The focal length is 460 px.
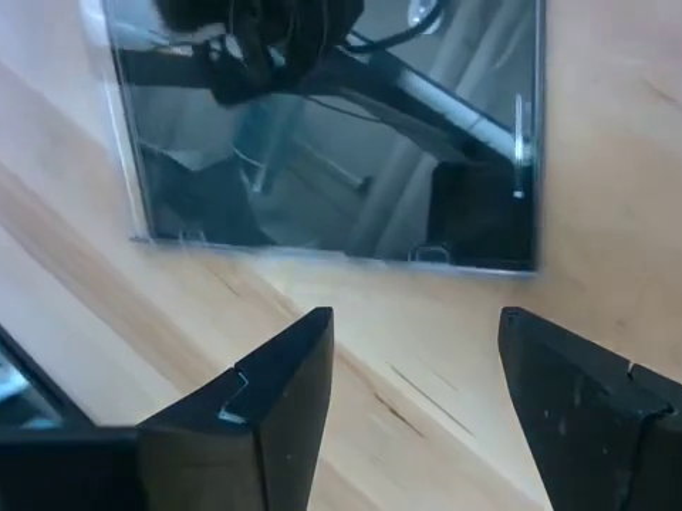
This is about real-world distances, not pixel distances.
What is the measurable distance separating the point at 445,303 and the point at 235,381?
61 mm

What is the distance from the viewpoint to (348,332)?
0.135 metres

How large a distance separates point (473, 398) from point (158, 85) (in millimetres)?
131

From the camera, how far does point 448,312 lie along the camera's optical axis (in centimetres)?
11.5

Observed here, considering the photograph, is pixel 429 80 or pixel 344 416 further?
pixel 344 416

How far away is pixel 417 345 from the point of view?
0.402ft

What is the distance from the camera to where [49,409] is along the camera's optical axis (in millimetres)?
246

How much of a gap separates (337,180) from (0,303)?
0.219m

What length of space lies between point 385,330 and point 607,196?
0.214 feet

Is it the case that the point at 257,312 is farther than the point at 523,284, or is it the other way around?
the point at 257,312

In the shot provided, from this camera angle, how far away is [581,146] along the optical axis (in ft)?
0.293

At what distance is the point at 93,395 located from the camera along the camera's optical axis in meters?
0.229

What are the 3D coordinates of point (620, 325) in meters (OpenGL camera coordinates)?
(0.061, -0.015, -0.095)

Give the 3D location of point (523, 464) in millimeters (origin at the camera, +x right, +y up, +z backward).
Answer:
(48, -56, -117)

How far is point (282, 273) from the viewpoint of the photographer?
0.141 meters

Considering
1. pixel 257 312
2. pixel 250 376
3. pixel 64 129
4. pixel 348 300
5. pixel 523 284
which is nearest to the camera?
pixel 250 376

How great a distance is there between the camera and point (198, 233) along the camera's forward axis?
0.157 meters
